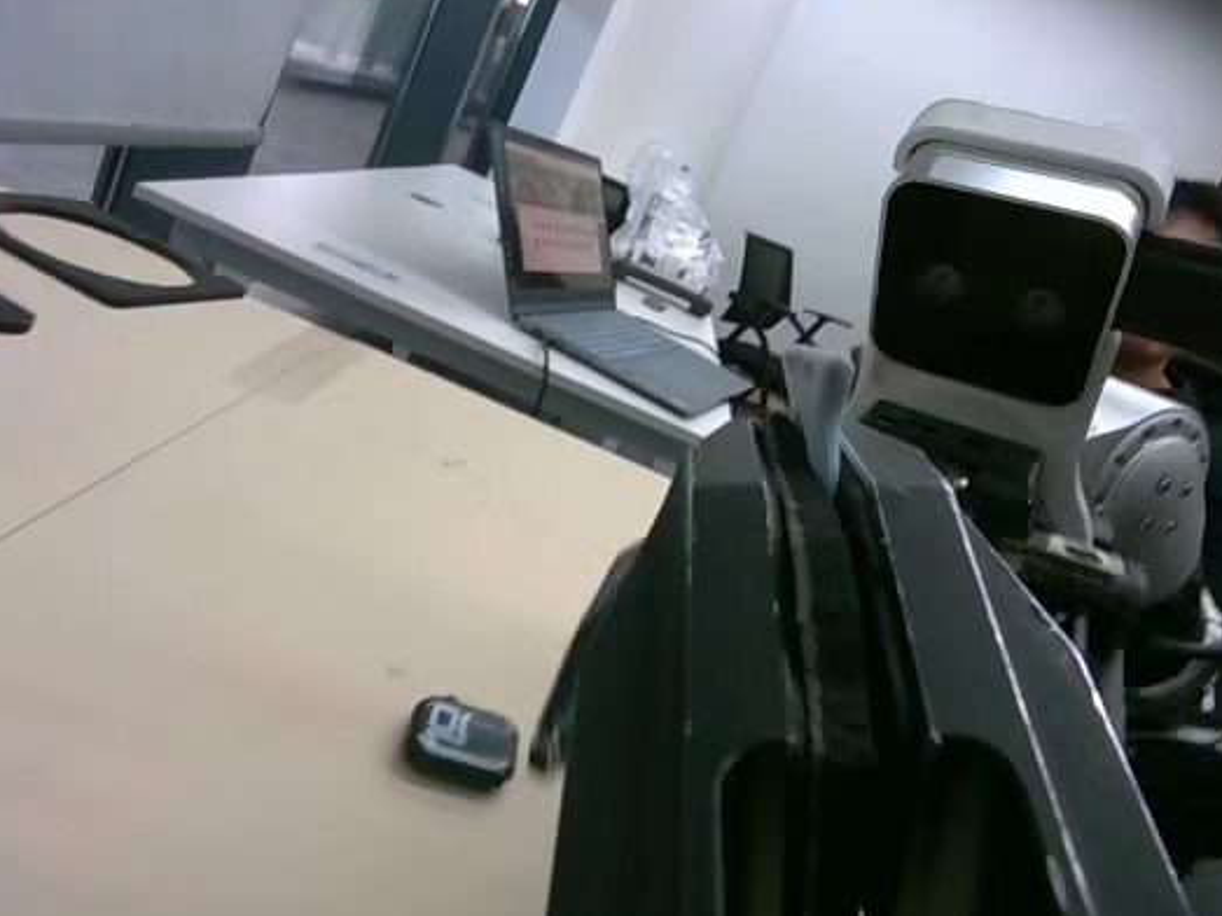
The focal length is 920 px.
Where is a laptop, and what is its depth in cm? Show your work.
Position in the image: (550, 188)
Opposite edges: (494, 150), (674, 412)
Apparent size = sqrt((674 - 494)^2 + (412 - 150)^2) = 318 px
True size: about 38.0 cm
Distance = focal length * true size / apparent size = 920 * 38.0 / 318 = 109.9 cm
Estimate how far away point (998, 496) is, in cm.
17.2
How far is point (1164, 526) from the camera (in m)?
0.241
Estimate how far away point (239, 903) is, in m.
0.242
